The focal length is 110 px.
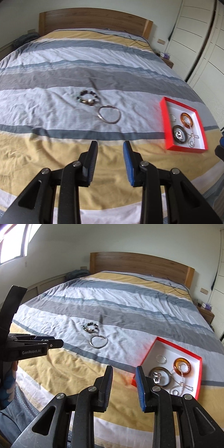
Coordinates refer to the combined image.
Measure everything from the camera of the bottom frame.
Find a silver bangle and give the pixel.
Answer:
(98, 347)

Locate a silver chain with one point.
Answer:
(181,384)

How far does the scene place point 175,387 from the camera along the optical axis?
255 millimetres

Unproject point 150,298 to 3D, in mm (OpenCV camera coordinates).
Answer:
(319, -317, 820)

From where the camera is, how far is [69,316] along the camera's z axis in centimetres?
54.4

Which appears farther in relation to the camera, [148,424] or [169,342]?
[169,342]

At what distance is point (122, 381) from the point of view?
27.8 centimetres

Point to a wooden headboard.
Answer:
(139, 263)

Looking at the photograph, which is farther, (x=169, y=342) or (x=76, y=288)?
(x=76, y=288)

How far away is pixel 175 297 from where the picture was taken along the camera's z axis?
3.383ft

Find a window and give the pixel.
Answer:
[6,246]

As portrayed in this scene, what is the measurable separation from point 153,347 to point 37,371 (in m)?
0.426

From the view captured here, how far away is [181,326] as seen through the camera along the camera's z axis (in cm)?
50.2

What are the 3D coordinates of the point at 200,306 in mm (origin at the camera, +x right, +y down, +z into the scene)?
(1421, -520, 1236)

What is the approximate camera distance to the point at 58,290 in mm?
978

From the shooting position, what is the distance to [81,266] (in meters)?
1.801

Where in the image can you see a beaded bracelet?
(90, 327)

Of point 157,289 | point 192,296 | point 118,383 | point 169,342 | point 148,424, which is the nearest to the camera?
point 148,424

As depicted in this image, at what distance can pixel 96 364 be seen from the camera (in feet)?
1.064

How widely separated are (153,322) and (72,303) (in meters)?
0.547

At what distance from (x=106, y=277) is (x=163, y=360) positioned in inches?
54.32

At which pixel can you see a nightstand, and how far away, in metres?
(206,312), 1.139 metres

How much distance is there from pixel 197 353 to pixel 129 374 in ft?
1.042
